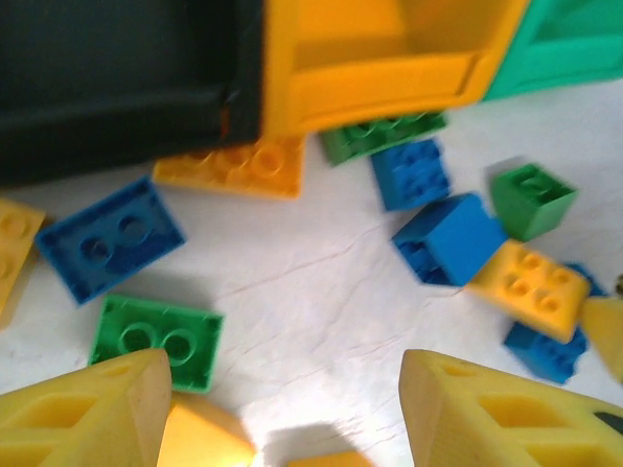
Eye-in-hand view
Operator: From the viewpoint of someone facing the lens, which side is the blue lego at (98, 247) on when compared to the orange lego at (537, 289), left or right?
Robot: right
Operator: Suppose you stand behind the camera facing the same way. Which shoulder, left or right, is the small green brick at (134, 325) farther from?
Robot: right
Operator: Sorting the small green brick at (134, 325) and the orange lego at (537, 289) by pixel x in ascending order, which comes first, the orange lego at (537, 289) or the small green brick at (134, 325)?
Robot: the small green brick
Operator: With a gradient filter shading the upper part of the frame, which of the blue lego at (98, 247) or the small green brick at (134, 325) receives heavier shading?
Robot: the blue lego
